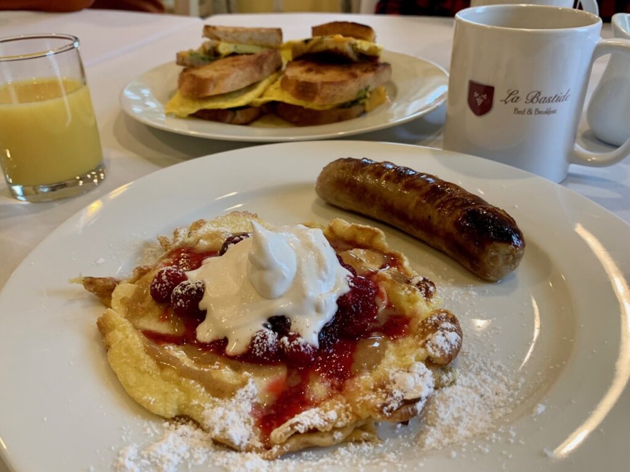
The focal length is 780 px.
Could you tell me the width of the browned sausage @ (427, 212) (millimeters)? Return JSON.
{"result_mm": 31}
